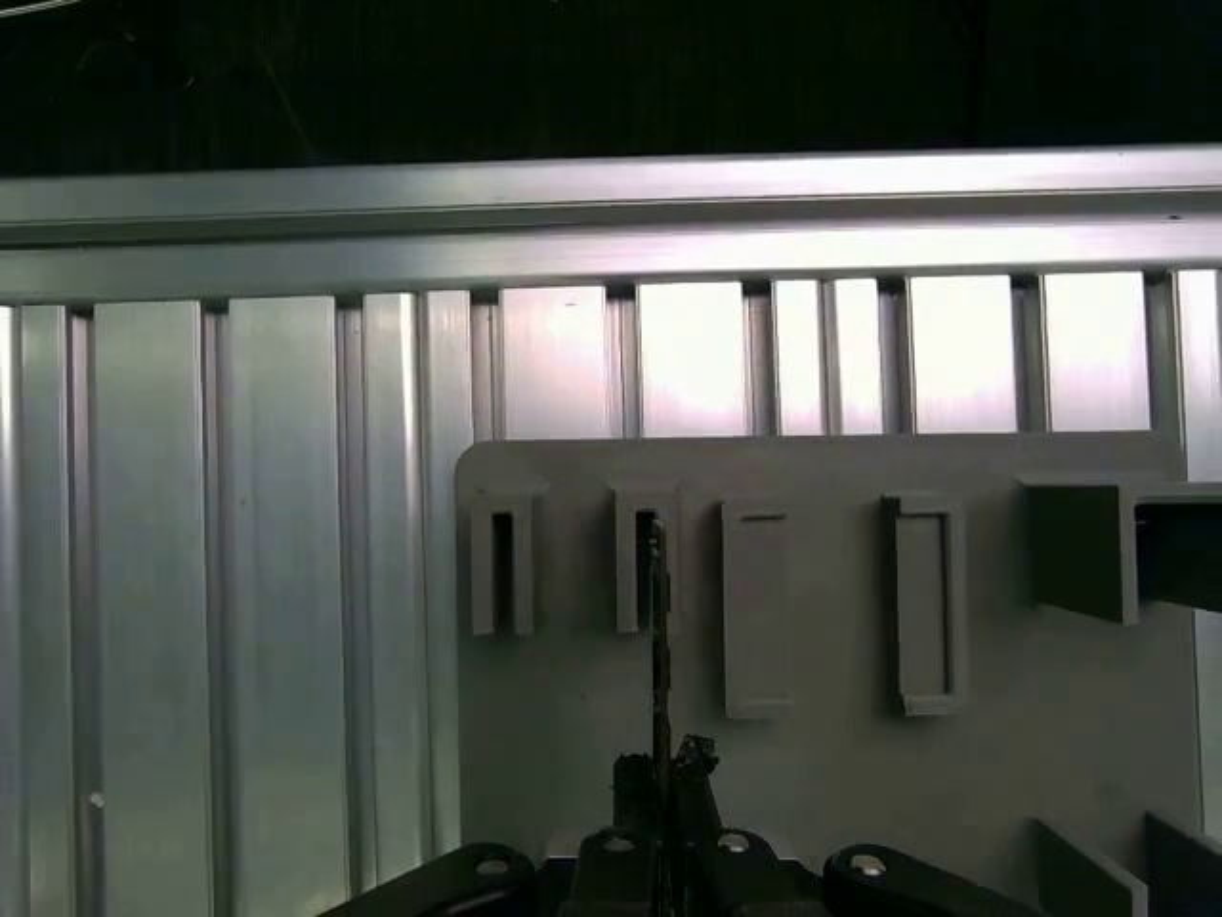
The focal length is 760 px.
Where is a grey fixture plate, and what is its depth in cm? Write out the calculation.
Pixel: (1066, 726)
Edge pixels: (461, 675), (1192, 664)
Apparent span = √((1192 - 461)² + (675 - 664)²) = 731 px
Real span ≈ 20.7 cm
Distance = focal length × real span / apparent span = 760 × 20.7 / 731 = 21.5 cm
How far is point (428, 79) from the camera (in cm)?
101.3
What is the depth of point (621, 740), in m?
0.210
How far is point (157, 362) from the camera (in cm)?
21.7
